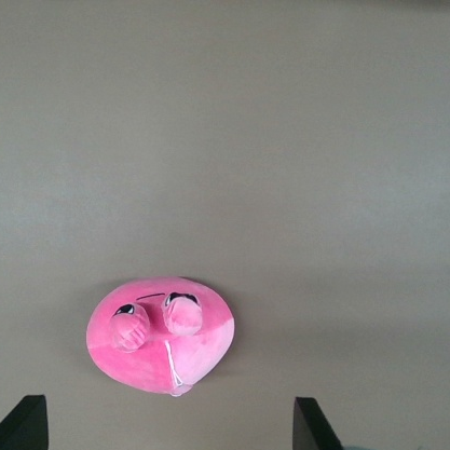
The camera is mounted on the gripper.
left or right the toy near (x=161, y=331) ... left
end effector to the toy near (x=161, y=331) axial ... 308 mm
